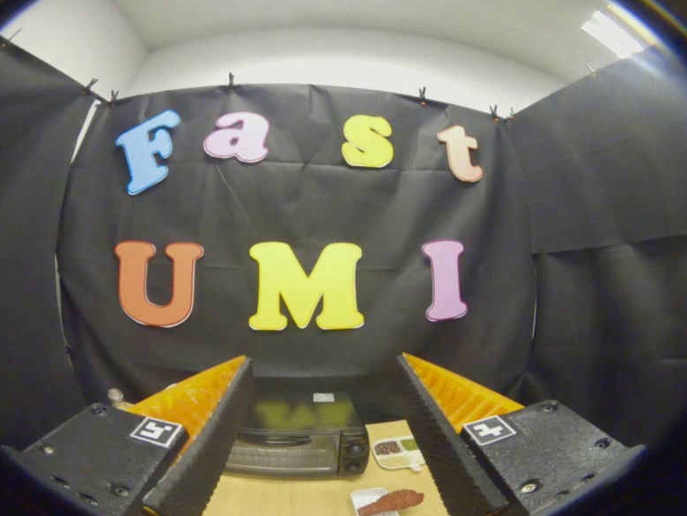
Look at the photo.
how far away is the black toaster oven at (299,438) from the camera in this shot
Use mm. Approx. 415 mm
Let me know the depth of the surface at (140,280). Use mm. Approx. 720 mm
Tell me how far it is between the surface at (321,300) and the black toaster oven at (299,438). Use mm. Approx. 490 mm
